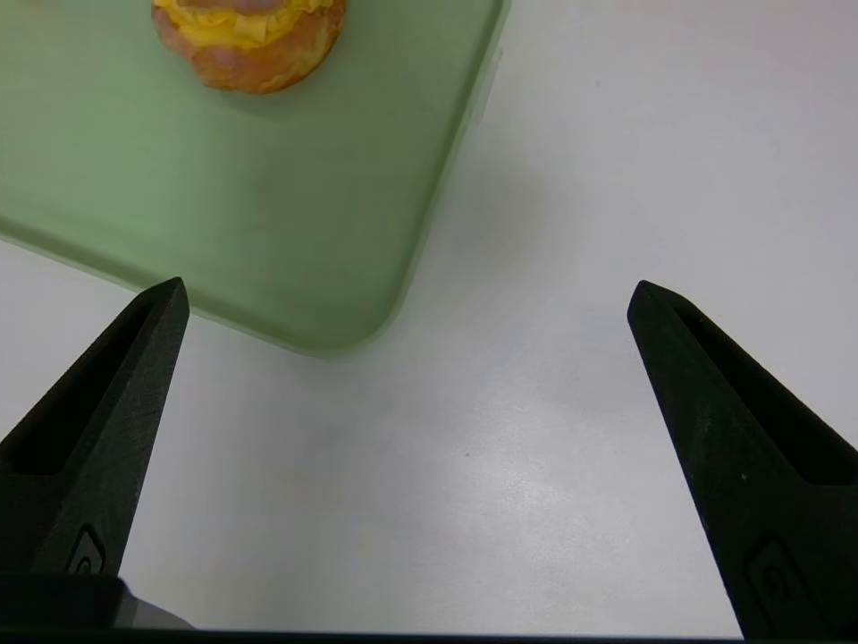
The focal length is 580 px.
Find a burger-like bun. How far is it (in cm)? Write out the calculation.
Location: (254, 68)
Endpoints: (167, 46), (332, 46)
Span in pixels = 332 − 167 = 165 px
Real span ≈ 6.1 cm
Depth = focal length × real span / span in pixels = 580 × 6.1 / 165 = 21.4 cm
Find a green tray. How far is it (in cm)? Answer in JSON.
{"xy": [15, 113], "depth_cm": 25.8}
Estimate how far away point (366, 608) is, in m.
0.258
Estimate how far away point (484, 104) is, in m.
0.231
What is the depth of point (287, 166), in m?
0.243
